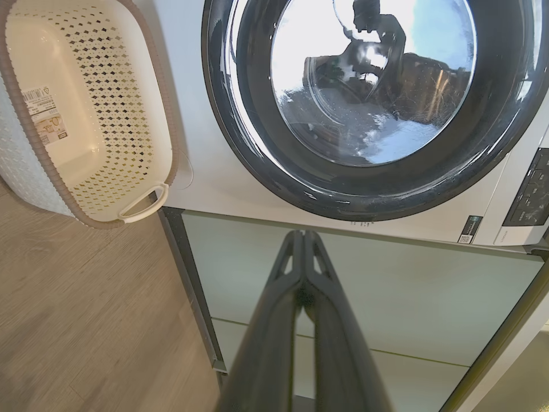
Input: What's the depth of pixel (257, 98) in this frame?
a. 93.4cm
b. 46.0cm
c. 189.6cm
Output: b. 46.0cm
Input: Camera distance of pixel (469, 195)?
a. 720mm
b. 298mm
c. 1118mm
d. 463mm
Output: d. 463mm
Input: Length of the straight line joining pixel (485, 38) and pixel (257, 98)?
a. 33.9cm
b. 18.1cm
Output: a. 33.9cm
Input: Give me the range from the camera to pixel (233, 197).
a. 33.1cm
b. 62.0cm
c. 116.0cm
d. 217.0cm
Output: b. 62.0cm
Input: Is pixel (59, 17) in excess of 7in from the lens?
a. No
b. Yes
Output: b. Yes
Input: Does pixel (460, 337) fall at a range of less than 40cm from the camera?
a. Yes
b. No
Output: b. No
